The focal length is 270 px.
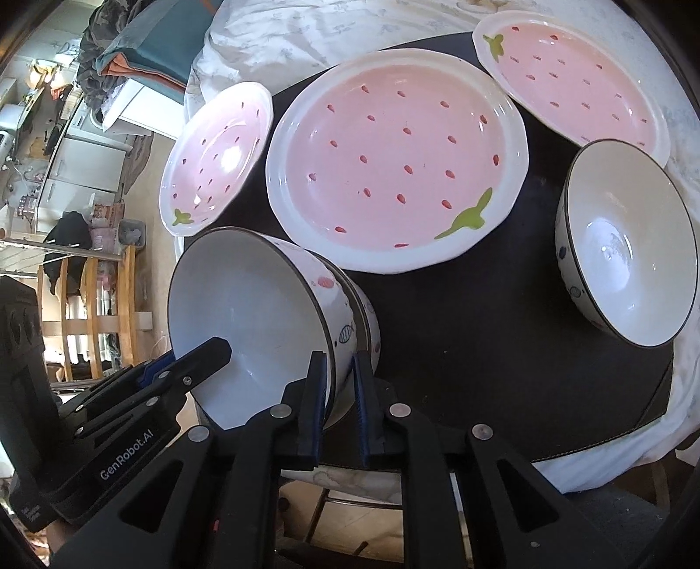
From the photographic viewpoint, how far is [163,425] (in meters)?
0.088

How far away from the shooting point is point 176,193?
0.293 m

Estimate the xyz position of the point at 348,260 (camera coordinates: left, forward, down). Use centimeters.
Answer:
(-0.6, 17.0, -1.9)

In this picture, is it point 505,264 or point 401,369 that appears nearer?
point 505,264

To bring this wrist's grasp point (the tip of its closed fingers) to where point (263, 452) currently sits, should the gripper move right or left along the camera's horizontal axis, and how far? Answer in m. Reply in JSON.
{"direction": "left", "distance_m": 0.021}

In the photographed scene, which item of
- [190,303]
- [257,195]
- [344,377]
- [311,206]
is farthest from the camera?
[257,195]

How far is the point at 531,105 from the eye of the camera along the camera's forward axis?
0.115 meters

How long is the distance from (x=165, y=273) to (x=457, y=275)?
140.4 centimetres

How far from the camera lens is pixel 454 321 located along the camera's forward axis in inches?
6.60

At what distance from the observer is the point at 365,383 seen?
3.66 inches

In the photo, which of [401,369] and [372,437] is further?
[401,369]

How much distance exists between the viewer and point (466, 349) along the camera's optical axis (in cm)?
16.3

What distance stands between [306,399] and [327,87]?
24.6cm

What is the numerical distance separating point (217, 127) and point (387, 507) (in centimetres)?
79.8

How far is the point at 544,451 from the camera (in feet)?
0.407

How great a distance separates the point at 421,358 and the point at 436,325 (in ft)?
0.082

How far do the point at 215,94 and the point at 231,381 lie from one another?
409 millimetres

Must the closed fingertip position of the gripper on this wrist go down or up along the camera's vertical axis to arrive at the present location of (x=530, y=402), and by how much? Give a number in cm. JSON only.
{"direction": "down", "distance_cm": 3.9}

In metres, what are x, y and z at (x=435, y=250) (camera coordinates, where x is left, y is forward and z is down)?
(-0.056, 0.149, -0.024)

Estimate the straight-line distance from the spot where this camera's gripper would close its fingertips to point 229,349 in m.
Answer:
0.074

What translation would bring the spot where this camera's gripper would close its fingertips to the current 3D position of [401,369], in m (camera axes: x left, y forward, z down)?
(-0.043, 0.052, 0.018)

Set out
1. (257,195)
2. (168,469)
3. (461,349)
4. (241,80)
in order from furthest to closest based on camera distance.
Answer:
1. (241,80)
2. (257,195)
3. (461,349)
4. (168,469)

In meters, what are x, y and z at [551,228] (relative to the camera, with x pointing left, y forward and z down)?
(-0.145, 0.137, -0.042)

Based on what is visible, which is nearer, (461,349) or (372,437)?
(372,437)

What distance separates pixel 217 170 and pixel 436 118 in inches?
9.69

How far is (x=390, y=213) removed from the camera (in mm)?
187

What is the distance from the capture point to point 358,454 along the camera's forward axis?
187 mm
